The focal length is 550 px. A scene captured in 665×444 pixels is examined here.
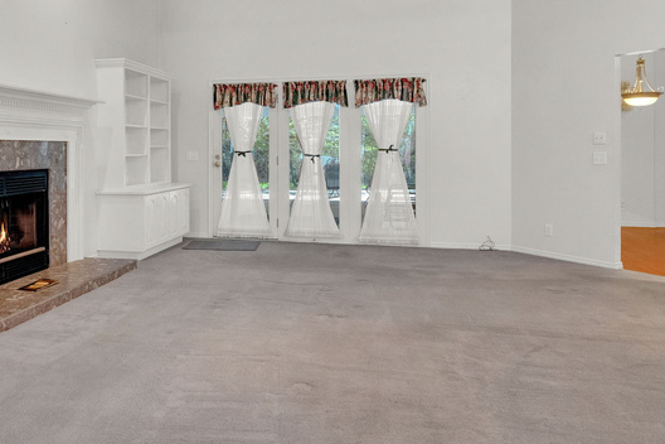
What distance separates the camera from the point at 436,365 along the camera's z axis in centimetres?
333

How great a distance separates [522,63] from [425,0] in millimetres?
1388

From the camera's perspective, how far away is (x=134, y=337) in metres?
3.54

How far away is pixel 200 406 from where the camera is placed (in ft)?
8.75

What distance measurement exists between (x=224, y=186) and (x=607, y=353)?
5004 millimetres

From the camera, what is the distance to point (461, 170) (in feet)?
22.8

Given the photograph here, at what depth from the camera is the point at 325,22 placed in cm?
692

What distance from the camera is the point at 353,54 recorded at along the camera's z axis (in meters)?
6.94

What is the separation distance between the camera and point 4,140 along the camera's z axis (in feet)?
13.5

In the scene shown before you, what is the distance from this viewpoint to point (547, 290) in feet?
16.8

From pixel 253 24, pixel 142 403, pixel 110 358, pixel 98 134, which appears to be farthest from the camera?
pixel 253 24

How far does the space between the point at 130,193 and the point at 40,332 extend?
7.30ft

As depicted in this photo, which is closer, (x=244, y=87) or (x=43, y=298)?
(x=43, y=298)

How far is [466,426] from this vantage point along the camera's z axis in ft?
8.67

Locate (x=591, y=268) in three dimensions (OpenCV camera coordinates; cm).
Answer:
(257, 41, 610)

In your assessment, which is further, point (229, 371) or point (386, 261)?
point (386, 261)

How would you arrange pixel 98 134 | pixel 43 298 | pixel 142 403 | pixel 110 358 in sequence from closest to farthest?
1. pixel 142 403
2. pixel 110 358
3. pixel 43 298
4. pixel 98 134

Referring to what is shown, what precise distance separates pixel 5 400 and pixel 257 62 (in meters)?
5.42

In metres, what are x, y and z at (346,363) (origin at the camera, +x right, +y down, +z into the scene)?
(0.05, 0.77, 3.27)

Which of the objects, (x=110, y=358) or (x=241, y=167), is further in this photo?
(x=241, y=167)

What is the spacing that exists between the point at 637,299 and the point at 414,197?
2738 millimetres

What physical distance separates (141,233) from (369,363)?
329 centimetres

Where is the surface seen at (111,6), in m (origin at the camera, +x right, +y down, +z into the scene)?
(-2.55, -2.47, 5.76)
